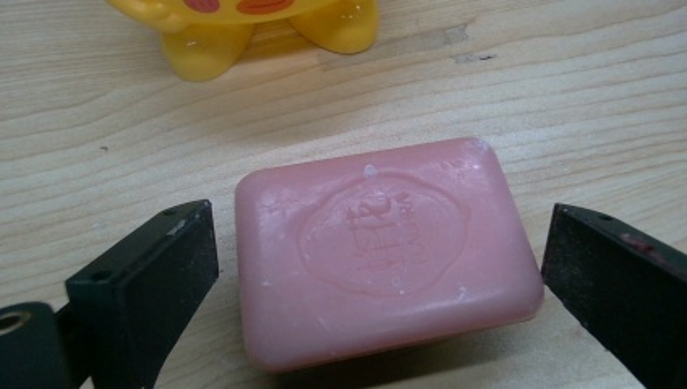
### Give your best guess for how wide the pink soap bar is. In cm, please.
5.0

### Along whichever side is longest, how long is the pink soap bar in cm?
7.5

